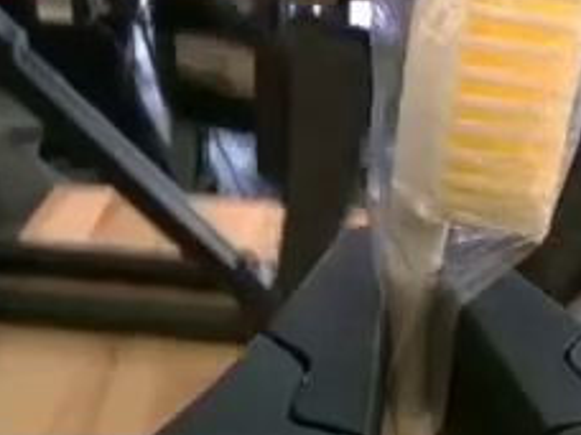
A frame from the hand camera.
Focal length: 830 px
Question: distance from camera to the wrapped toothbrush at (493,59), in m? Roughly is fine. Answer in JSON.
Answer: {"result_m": 0.08}

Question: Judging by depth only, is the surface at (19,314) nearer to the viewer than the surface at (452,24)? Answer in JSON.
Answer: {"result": false}

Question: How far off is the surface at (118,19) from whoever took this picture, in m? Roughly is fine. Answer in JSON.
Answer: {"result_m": 1.60}

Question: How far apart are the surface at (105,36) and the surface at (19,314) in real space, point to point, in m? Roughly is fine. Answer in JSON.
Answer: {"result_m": 1.12}

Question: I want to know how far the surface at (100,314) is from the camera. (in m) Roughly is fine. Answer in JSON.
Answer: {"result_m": 0.57}

